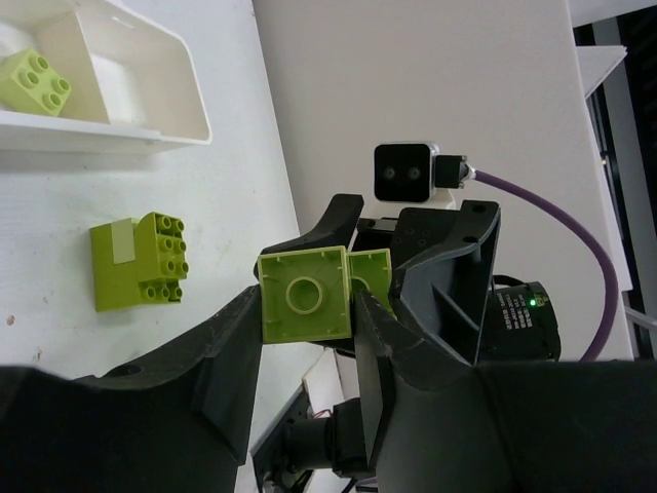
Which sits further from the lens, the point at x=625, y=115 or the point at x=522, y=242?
point at x=625, y=115
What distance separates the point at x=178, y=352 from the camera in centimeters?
8.6
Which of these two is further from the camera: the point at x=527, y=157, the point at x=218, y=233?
point at x=527, y=157
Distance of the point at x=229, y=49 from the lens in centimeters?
60.9
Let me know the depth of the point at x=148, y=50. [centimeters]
34.9
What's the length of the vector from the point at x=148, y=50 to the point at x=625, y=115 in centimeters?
394.8
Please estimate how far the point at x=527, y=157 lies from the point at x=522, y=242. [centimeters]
15.3
